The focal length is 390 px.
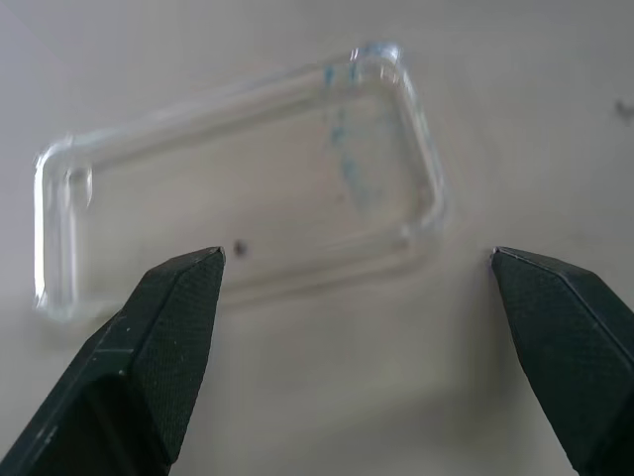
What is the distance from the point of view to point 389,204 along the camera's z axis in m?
0.107

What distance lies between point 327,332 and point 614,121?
95 mm

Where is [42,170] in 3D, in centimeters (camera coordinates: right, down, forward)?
(-9.1, -2.3, 12.8)

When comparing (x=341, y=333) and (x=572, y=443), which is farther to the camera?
(x=341, y=333)

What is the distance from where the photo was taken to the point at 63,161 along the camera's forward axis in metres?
0.128

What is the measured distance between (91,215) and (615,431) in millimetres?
137

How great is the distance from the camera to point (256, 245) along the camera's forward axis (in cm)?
11.0

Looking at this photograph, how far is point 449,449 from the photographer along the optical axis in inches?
3.42

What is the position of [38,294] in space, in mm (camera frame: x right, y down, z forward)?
(-85, 17, 118)

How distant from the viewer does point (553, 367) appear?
73 millimetres

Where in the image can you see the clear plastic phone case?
(238, 178)

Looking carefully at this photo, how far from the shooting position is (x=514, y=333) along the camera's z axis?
0.296 feet

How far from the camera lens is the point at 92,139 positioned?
12.8 cm

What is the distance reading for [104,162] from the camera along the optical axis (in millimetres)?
125

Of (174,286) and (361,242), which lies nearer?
(174,286)

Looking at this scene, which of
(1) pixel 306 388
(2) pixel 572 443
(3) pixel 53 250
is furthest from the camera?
(3) pixel 53 250

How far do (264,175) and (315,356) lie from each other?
53 millimetres
